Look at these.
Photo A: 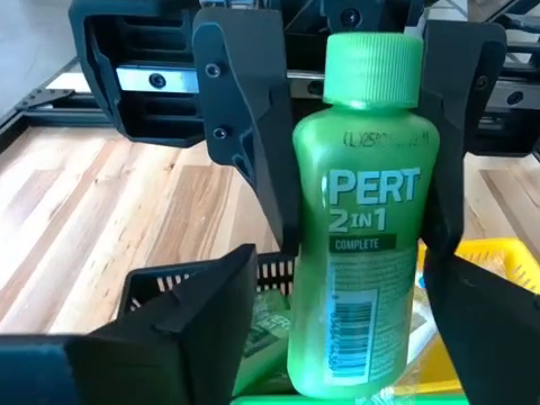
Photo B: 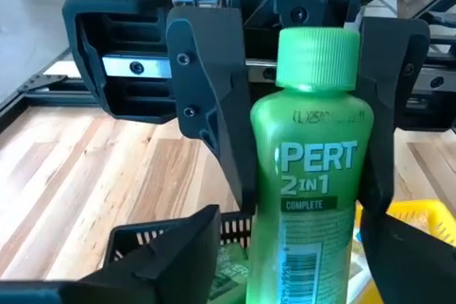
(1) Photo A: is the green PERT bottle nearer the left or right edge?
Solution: right
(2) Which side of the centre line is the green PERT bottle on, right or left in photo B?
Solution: right
